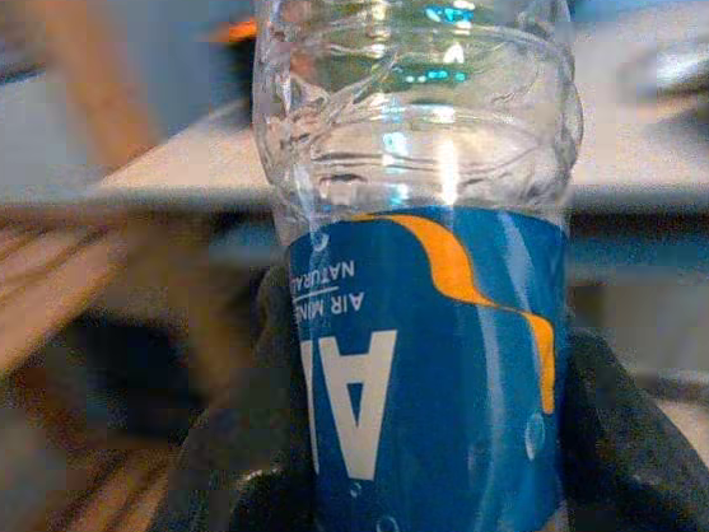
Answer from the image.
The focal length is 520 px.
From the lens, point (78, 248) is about 0.51 m away.
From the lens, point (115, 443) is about 0.90 m away.
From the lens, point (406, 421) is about 0.06 m away.
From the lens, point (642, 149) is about 0.29 m away.
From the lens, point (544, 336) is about 0.06 m away.
